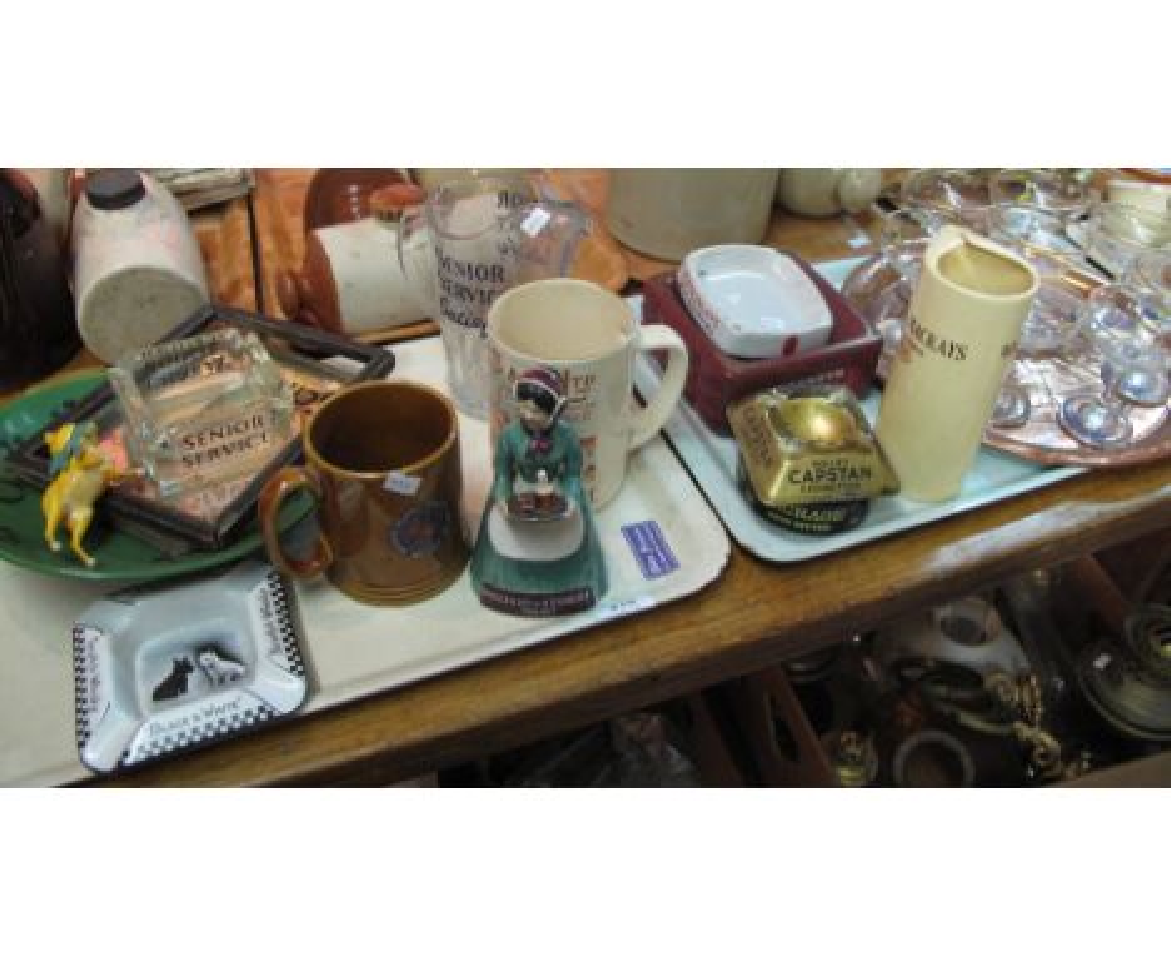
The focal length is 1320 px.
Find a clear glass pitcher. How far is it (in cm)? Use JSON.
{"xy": [481, 264], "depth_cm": 92.4}
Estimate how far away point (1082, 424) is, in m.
0.98
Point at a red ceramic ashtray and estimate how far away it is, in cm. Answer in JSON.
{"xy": [764, 371], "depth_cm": 92.1}
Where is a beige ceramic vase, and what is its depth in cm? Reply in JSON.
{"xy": [952, 359], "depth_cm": 84.3}
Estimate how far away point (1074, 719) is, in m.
1.27
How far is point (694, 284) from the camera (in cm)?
96.2
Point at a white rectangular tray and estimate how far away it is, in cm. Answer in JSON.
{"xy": [882, 514], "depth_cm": 90.9}
